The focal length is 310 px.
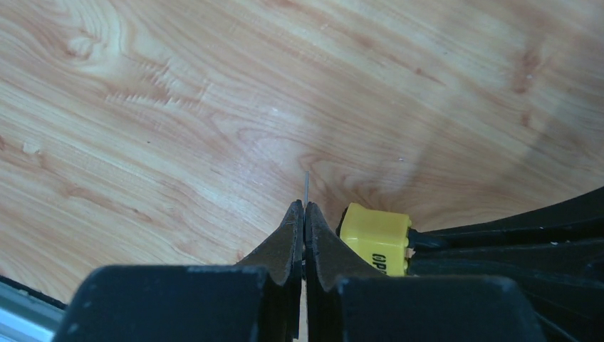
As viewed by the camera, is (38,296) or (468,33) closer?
(468,33)

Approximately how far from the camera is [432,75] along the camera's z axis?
7.56 inches

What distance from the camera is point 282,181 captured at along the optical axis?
7.94 inches

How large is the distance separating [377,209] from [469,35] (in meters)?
0.12

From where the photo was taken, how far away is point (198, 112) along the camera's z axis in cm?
19.6

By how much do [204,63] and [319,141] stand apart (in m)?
0.09

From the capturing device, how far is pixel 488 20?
18.7cm

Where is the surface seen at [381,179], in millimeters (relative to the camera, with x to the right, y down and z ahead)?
(48, 4, 201)

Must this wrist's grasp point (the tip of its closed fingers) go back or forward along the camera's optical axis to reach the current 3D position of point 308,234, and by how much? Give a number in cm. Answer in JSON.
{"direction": "back", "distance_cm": 4.6}

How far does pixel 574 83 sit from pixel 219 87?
22.4 cm

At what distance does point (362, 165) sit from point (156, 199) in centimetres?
13.8

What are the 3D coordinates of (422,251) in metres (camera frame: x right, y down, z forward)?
(0.061, 0.041, 0.162)

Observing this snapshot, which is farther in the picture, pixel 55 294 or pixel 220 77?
pixel 55 294

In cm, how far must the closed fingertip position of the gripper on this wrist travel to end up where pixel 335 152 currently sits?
6.2

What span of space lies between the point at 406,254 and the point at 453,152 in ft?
0.26

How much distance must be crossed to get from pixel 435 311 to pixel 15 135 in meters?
0.27

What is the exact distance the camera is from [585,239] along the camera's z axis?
0.12 metres

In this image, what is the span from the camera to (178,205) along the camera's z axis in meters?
0.20

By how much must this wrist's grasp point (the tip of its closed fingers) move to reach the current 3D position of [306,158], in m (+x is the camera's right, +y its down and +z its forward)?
(0.001, -0.027, 0.050)

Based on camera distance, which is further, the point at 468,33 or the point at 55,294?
the point at 55,294

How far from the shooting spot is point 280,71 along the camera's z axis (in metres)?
0.19

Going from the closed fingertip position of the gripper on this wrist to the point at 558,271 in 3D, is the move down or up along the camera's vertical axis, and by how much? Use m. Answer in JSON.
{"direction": "down", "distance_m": 0.019}

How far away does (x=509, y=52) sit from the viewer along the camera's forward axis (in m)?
0.19

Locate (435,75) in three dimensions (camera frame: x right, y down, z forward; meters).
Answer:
(0.080, -0.061, 0.192)

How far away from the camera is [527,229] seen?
5.30 inches
